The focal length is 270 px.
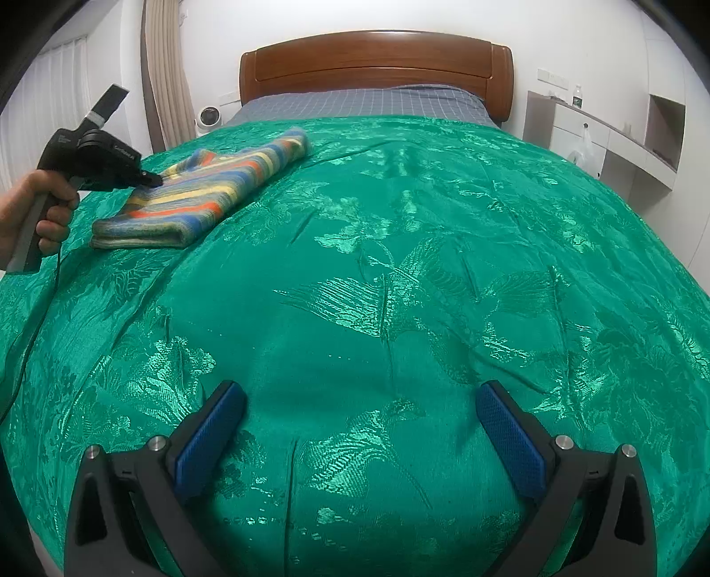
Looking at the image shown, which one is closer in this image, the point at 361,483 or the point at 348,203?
the point at 361,483

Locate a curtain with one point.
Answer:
[167,76]

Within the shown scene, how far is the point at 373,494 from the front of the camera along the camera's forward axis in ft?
0.221

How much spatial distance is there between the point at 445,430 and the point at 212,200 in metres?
0.214

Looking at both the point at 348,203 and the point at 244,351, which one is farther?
the point at 348,203

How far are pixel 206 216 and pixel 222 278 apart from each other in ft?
0.248

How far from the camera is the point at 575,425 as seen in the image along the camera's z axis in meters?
0.070

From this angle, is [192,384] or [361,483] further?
[192,384]

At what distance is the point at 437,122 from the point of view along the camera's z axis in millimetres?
651

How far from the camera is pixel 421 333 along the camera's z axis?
10.5 centimetres

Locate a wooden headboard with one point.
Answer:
[377, 62]

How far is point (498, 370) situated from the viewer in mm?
92

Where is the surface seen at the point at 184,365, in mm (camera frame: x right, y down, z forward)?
(-72, 25, 95)

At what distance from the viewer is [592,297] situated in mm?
116

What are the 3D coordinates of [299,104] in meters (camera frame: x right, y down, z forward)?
(-0.310, -1.055, 1.134)

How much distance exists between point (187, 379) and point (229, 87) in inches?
93.62

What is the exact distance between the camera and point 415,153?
1.045 ft

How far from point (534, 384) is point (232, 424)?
112 mm

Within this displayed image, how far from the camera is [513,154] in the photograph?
373 millimetres
